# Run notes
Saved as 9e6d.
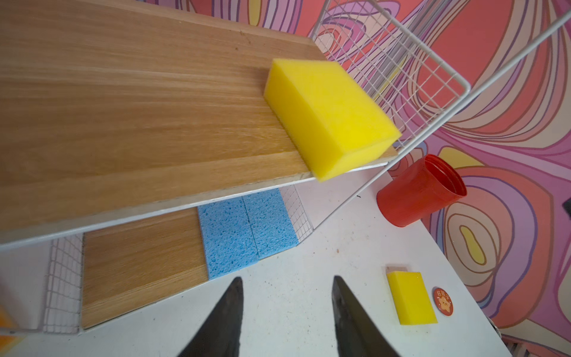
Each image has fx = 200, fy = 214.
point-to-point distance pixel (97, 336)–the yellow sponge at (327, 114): 13.3 inches
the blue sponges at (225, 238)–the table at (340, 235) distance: 9.6 inches
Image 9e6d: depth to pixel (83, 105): 4.2 inches
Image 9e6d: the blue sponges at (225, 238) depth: 12.4 inches
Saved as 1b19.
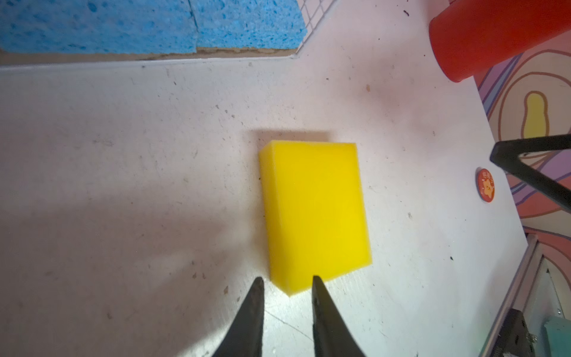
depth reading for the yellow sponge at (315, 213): 5.0 inches
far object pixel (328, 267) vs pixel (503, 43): Pixel (503, 43)
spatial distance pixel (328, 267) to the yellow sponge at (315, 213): 1.3 inches
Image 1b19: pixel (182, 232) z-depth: 4.5 inches
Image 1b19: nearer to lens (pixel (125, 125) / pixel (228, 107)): Pixel (125, 125)
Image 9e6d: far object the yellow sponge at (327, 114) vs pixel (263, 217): Pixel (263, 217)
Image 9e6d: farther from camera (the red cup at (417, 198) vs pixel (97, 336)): The red cup at (417, 198)
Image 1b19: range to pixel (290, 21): 5.4 inches
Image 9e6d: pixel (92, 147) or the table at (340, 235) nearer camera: Pixel (92, 147)
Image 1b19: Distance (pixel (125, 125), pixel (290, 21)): 4.7 inches
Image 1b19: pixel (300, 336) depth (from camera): 5.4 inches
